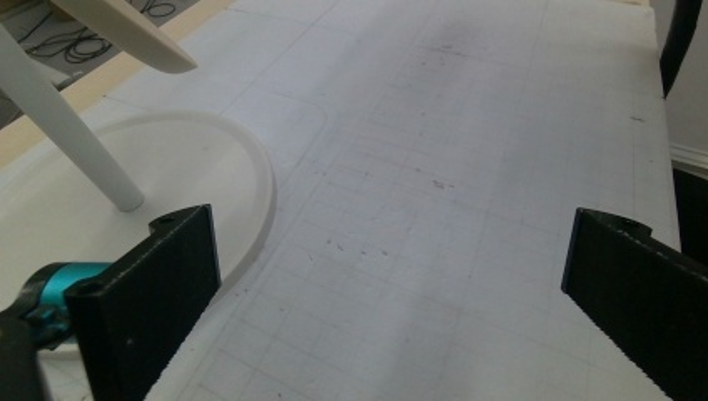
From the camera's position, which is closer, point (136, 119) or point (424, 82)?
point (136, 119)

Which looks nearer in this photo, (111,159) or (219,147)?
(111,159)

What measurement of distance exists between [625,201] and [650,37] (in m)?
0.26

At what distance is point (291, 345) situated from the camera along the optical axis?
0.21m

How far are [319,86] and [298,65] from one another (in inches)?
1.79

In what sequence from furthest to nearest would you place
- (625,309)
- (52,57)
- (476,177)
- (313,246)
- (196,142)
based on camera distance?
(52,57), (196,142), (476,177), (313,246), (625,309)

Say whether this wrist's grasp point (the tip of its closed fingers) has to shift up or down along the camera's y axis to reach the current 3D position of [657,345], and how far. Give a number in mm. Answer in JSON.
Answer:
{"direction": "down", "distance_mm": 18}

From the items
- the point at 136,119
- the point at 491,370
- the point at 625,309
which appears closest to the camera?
the point at 625,309

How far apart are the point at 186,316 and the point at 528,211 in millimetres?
246

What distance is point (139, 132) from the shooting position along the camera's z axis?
31.3 centimetres

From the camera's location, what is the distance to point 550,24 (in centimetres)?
42.8

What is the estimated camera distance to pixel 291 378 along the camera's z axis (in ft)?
0.65

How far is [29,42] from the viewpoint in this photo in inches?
68.54

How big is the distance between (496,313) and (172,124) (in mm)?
299

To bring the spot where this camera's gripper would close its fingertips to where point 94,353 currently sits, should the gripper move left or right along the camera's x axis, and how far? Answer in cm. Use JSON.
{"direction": "left", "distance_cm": 5.2}

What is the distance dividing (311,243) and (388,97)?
17.3cm

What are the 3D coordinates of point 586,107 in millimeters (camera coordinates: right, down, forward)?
(214, -85, 331)

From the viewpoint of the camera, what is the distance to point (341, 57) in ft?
1.29

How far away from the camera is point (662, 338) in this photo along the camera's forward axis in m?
0.06

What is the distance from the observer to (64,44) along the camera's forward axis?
5.677 feet

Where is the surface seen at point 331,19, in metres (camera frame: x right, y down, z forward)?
(-0.028, -0.226, 0.450)

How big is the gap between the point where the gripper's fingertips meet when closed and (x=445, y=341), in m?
0.13

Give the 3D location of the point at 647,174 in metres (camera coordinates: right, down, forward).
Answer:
(0.228, -0.020, 0.280)

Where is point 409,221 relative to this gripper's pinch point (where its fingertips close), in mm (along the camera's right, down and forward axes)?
(30, 7, 147)

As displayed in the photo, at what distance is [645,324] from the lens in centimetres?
6.6

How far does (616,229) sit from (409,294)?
0.539 ft

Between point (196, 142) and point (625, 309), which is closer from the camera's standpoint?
point (625, 309)
